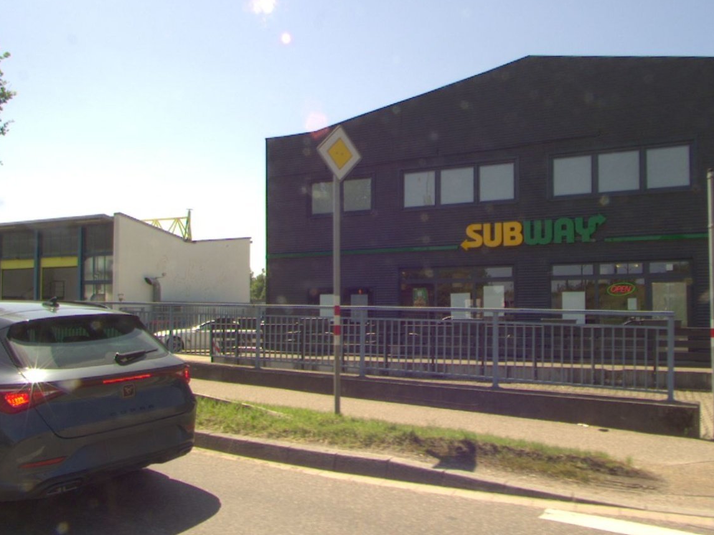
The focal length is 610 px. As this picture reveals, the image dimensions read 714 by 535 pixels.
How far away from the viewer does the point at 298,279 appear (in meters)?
20.4

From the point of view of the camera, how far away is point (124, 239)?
99.1 feet

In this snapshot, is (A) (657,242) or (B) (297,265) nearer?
(A) (657,242)

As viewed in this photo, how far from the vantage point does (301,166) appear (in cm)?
2058

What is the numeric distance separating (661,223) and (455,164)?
19.2 ft

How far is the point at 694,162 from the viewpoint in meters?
15.3

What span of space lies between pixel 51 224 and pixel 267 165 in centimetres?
1655

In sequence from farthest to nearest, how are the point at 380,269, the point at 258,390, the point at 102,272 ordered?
the point at 102,272 → the point at 380,269 → the point at 258,390

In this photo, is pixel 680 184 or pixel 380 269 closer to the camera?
pixel 680 184

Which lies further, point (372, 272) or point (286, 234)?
point (286, 234)

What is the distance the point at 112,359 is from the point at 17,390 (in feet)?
2.01

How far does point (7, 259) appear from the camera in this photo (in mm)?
33577

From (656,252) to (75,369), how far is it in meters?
15.1

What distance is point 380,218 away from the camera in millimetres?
19146

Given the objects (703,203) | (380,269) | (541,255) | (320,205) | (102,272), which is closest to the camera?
(703,203)

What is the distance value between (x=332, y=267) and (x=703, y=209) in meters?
10.7

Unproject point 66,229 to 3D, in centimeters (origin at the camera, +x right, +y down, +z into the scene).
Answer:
(-1491, -186, 3195)

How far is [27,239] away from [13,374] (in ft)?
109

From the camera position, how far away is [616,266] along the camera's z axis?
1609 cm

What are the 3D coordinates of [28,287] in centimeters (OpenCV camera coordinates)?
(-2113, 122, 4009)

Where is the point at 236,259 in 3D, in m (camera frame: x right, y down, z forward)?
(-7.44, -0.50, 38.34)

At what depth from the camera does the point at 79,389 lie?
386 cm

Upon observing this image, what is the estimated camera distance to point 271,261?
2084 cm
